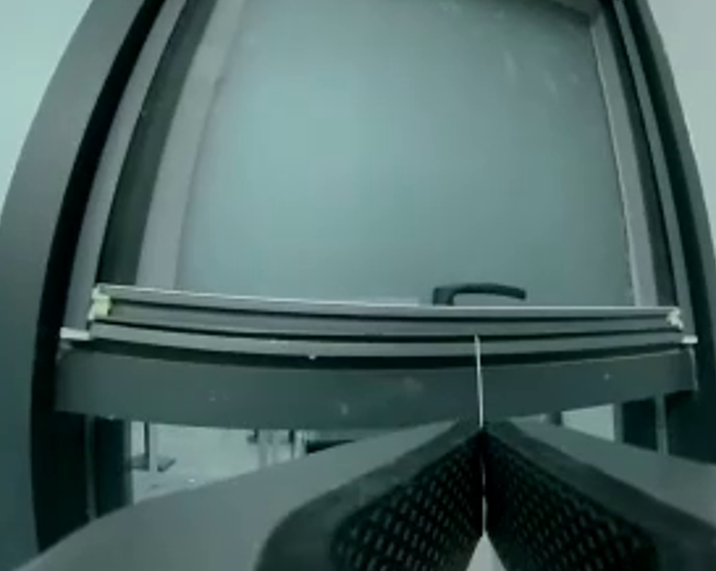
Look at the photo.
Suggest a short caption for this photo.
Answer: A gripper's textured jaws reach toward a framed panel with a dark handle.
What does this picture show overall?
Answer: It shows a close view of a large pane-like panel in a dark frame, with horizontal rails along its lower edge and two textured gripper fingers in front.
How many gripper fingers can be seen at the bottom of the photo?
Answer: Two fingers
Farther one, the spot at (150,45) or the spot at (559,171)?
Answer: The spot at (559,171).
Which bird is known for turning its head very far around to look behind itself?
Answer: The owl is known for turning its head very far around.
